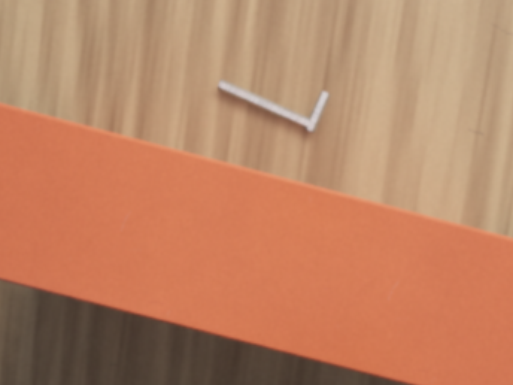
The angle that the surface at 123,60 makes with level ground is 0°.
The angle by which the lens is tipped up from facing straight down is 4°.
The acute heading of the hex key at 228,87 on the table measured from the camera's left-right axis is 24°.
